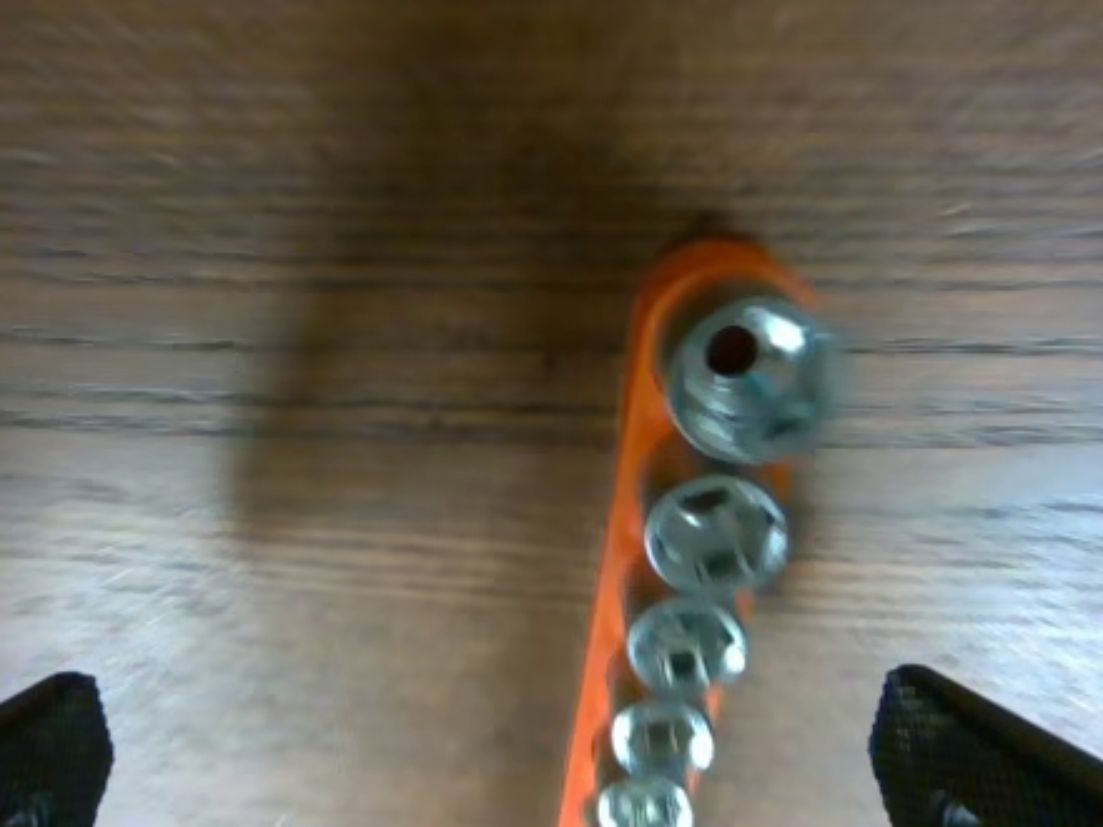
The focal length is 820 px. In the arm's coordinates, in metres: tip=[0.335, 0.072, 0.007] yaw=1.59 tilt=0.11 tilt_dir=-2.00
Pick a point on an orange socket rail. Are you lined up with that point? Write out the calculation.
Orange socket rail: at (713, 264)
Where the gripper would land: (504, 617)
Error right in the image ≈ 0.022 m
Error up in the image ≈ 0.050 m
Image right, in the arm's axes = (cos(yaw), sin(yaw)) = (cos(1.59), sin(1.59)) = (-0.019, 1.000)
Image up, in the arm's axes = (-sin(yaw), cos(yaw)) = (-1.000, -0.019)
Move = error right × image right + error up × image up = 0.022 × (-0.019, 1.000) + 0.050 × (-1.000, -0.019) = (-0.050, 0.021) m
Goal = tip + move = (0.335, 0.072) + (-0.050, 0.021) = (0.285, 0.093) m
Distance to move = √((-0.050)² + 0.021²) = 0.054 m
Lined up (within 0.02 m)? 0.054 ≥ 0.02, so no
